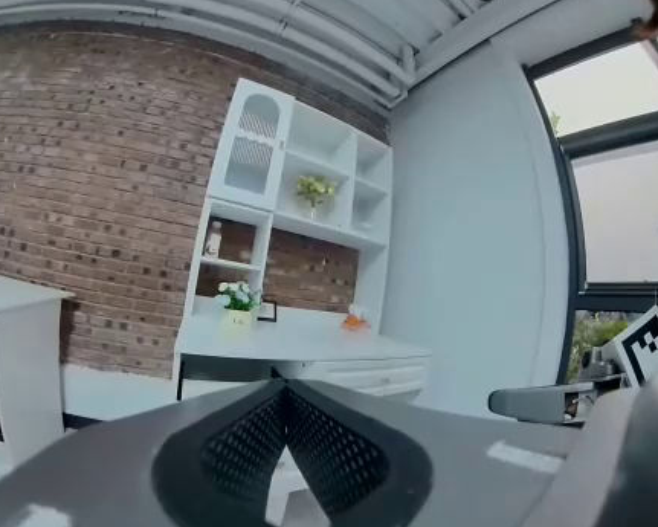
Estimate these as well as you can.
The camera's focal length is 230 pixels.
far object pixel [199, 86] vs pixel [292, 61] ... Pixel [292, 61].
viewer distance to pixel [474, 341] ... 1.185 m.
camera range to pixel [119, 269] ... 0.842 m.
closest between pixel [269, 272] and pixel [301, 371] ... Pixel [301, 371].
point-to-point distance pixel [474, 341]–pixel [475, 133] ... 1.291 m.
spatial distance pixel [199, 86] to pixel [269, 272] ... 1.244 m.
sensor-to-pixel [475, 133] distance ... 1.347 m.
